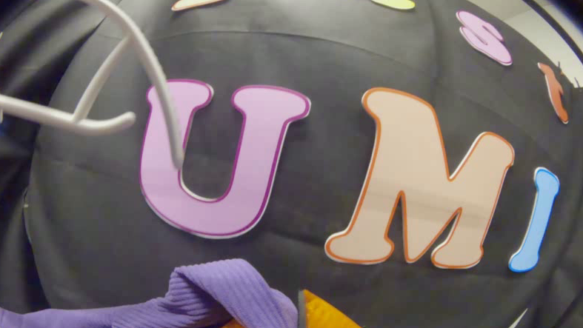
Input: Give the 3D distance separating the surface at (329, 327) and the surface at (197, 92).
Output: approx. 42.0cm
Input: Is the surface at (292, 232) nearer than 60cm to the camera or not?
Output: yes
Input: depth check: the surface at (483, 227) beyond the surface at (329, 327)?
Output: yes
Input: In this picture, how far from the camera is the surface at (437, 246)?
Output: approx. 33.8cm
